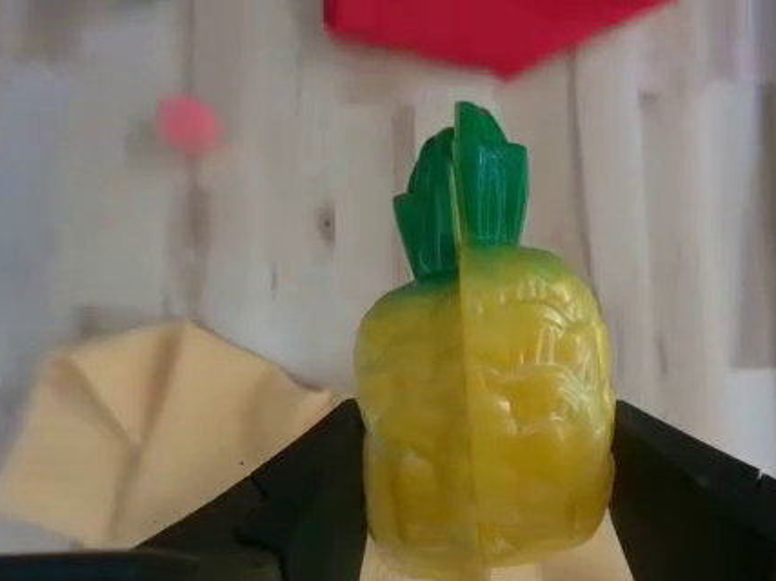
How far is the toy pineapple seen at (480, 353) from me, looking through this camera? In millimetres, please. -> 87
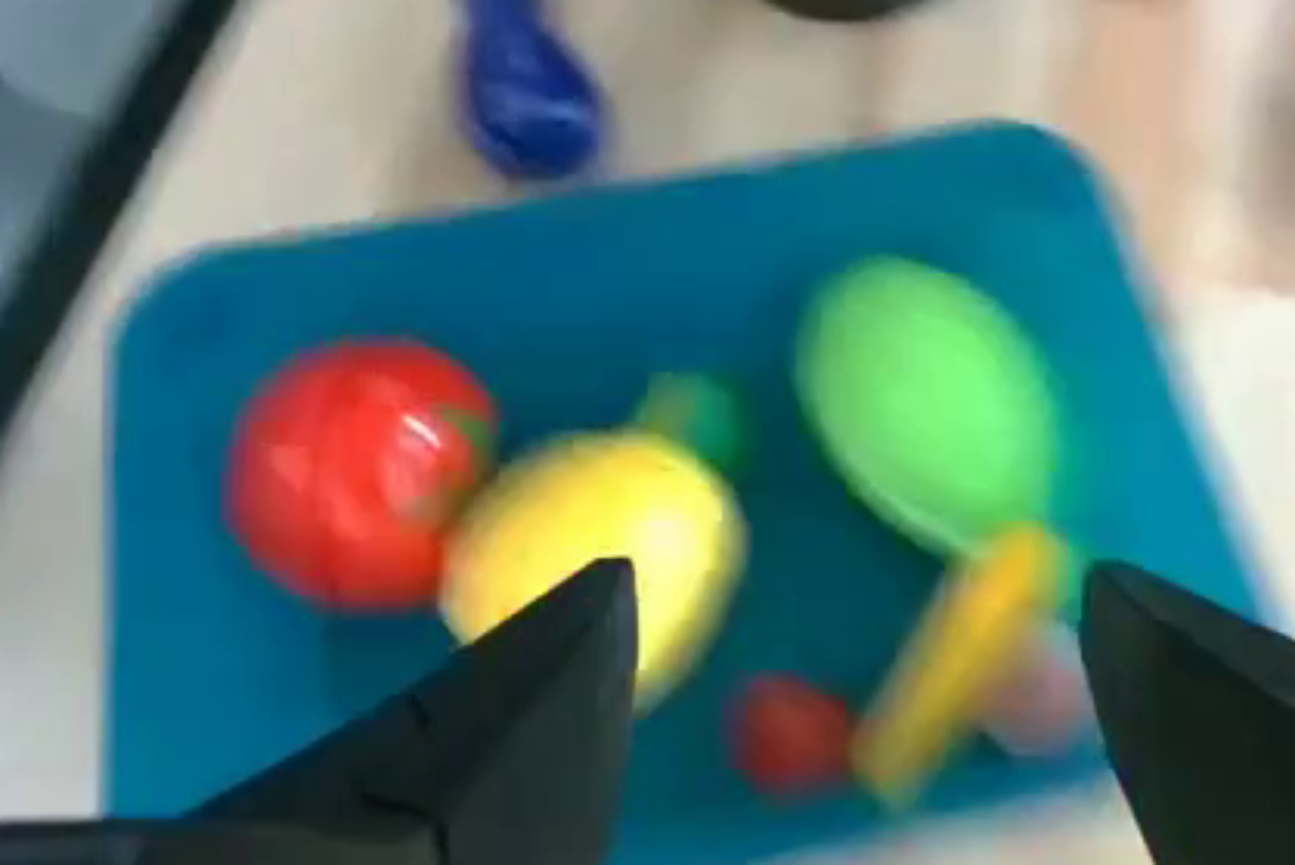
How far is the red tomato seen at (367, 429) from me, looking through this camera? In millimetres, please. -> 187
